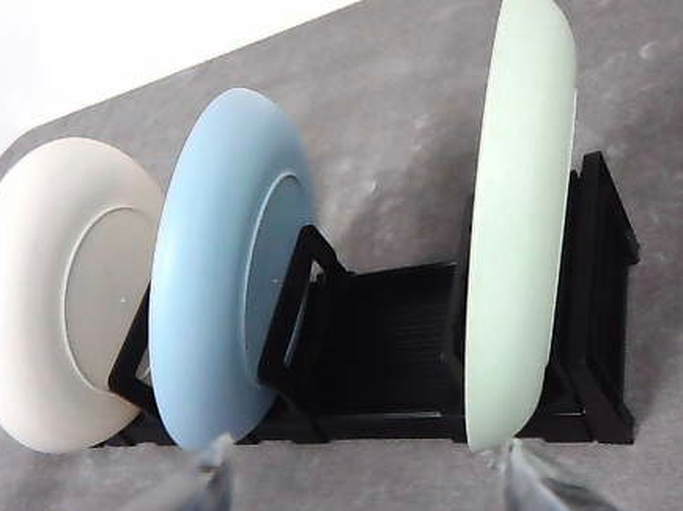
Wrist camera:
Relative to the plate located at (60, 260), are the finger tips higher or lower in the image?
In the image, the finger tips appear lower than the plate located at (60, 260).
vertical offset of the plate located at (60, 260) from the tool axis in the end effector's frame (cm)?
The TCP, moving up or down in gripper coordinates to center on the plate located at (60, 260), needs to go 4.1 cm down.
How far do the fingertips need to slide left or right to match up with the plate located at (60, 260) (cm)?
In the left-right direction, the plate located at (60, 260) is displaced from the claw by 17.7 cm to the left.
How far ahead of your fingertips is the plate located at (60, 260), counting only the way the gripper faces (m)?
Along where the gripper points, the separation between its tips and the plate located at (60, 260) is 0.279 m.
